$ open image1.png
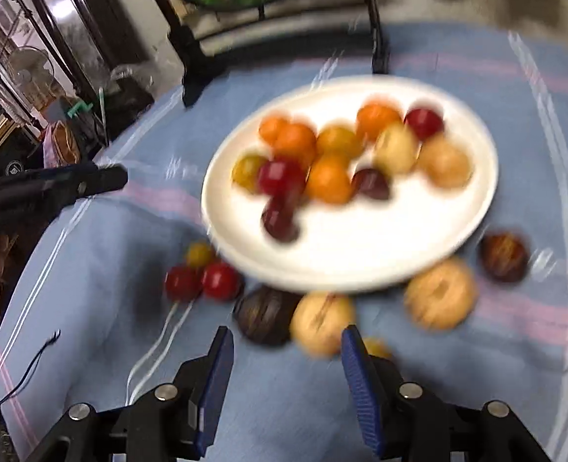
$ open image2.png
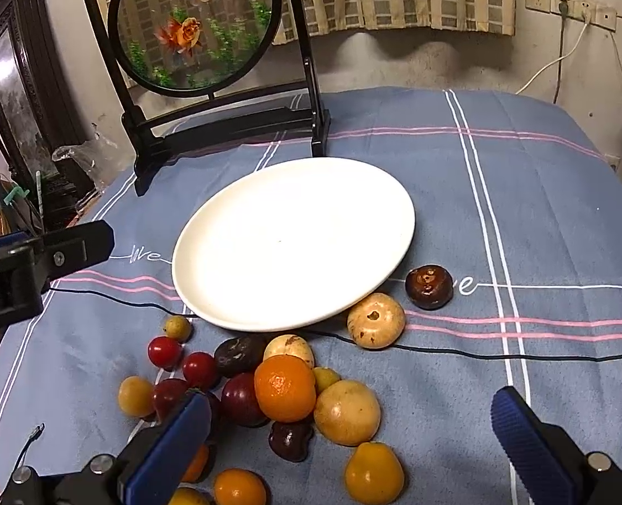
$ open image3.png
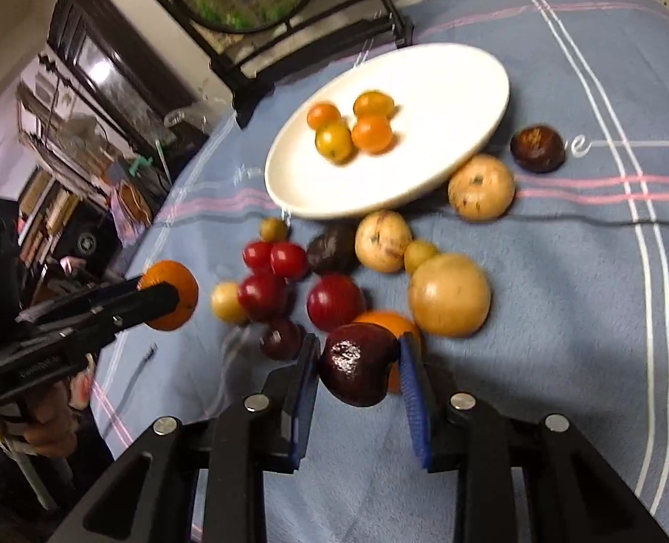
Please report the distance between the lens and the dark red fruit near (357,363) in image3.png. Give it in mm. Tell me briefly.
Looks like 107 mm.
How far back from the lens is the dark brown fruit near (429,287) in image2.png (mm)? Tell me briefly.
271 mm, roughly.
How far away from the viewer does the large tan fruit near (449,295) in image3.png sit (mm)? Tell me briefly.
Estimated at 152 mm.
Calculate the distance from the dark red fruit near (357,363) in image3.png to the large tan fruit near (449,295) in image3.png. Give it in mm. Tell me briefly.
Close to 71 mm.
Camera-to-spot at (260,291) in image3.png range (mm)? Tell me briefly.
Roughly 234 mm from the viewpoint.
